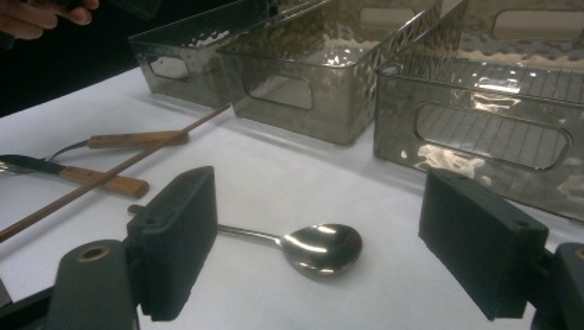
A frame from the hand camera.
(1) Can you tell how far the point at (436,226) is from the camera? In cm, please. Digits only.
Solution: 9.2
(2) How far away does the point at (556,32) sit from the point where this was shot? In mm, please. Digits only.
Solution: 337
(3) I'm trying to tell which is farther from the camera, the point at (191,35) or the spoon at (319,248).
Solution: point at (191,35)
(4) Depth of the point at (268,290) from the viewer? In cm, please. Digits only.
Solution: 17.7
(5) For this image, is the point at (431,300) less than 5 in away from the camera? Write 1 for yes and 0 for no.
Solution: 0
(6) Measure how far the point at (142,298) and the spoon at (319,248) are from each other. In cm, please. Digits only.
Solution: 12.4
